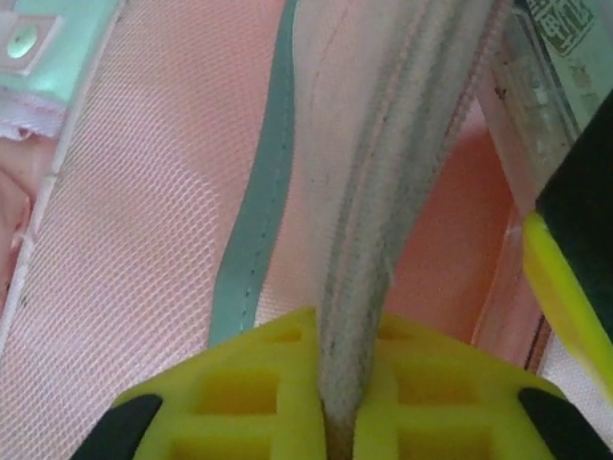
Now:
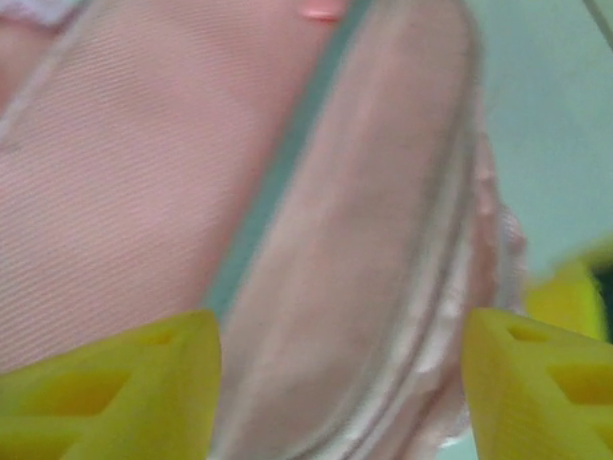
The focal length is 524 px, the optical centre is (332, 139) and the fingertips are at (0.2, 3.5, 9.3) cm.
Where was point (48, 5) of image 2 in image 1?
[48, 114]
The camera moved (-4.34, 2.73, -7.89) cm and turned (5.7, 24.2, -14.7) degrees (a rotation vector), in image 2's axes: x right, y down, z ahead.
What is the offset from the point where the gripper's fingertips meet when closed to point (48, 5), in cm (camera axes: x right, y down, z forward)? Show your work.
Match in image 1: (48, 114)
Lens distortion: small
Corrected for the turn = (48, 114) rotated by (-5.7, -24.2, 14.7) degrees = (-327, 29)
Disparity in x = -327 - 48 = -375 px
Pixels from centre = -327 - 332 = -659 px
Depth = (focal length · move right - pixels from centre · move ahead) / disparity = (524 · (-4.34) - (-659) · (-7.89)) / (-375) = (-2274.16 - 5199.51) / (-375) = -7473.67 / (-375) = 19.9 cm
Right of the camera = (x - centre x) · depth / focal length = (48 - 332) · 19.9 / 524 = -10.8 cm
Down from the camera = (y - centre y) · depth / focal length = (5 - 139) · 19.9 / 524 = -5.1 cm
Offset = (right, down, depth) - fingertips = (-10.8, -5.1, 19.9) - (0.2, 3.5, 9.3) = (-11.0, -8.6, 10.6) cm
Between the fingers? no
